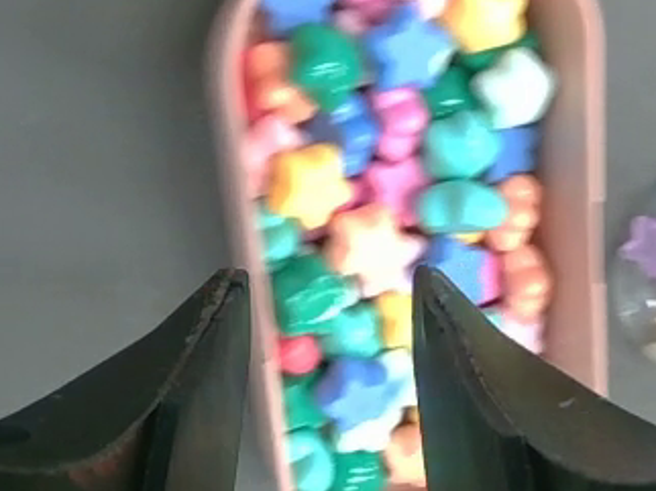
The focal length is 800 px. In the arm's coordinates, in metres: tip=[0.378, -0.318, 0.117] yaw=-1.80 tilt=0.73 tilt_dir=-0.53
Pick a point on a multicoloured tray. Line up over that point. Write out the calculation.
Multicoloured tray: at (318, 292)
Going straight down, the gripper lands at: (265, 212)
Gap right in the image ≈ 0.015 m
Gap up in the image ≈ -0.024 m
Image right, in the arm's axes = (cos(yaw), sin(yaw)) = (cos(-1.80), sin(-1.80)) = (-0.227, -0.974)
Image up, in the arm's axes = (-sin(yaw), cos(yaw)) = (0.974, -0.227)
Move = gap right × image right + gap up × image up = 0.015 × (-0.227, -0.974) + (-0.024) × (0.974, -0.227) = (-0.027, -0.009) m
Goal = tip + move = (0.378, -0.318) + (-0.027, -0.009) = (0.351, -0.327) m
Length of the move = √((-0.027)² + (-0.009)²) = 0.028 m
Lined up already (within 0.02 m)? 0.028 ≥ 0.02, so no
